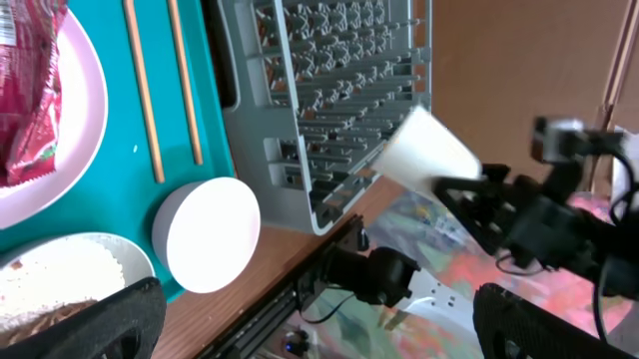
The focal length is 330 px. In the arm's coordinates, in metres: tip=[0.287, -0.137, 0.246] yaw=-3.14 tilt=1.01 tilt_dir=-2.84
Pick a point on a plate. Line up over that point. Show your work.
Plate: at (25, 198)
Where the gripper would land: (29, 185)
Gap right in the image ≈ -0.004 m
Gap up in the image ≈ -0.009 m
Image right, in the arm's axes = (cos(yaw), sin(yaw)) = (cos(-3.14), sin(-3.14)) = (-1.000, -0.002)
Image up, in the arm's axes = (-sin(yaw), cos(yaw)) = (0.002, -1.000)
Move = gap right * image right + gap up * image up = -0.004 * (-1.000, -0.002) + (-0.009) * (0.002, -1.000) = (0.004, 0.009) m
Target = tip + move = (0.287, -0.137) + (0.004, 0.009) = (0.291, -0.128) m
Length of the move = sqrt(0.004^2 + 0.009^2) = 0.010 m
Lined up before the move (within 0.02 m)? 0.010 < 0.02, so yes
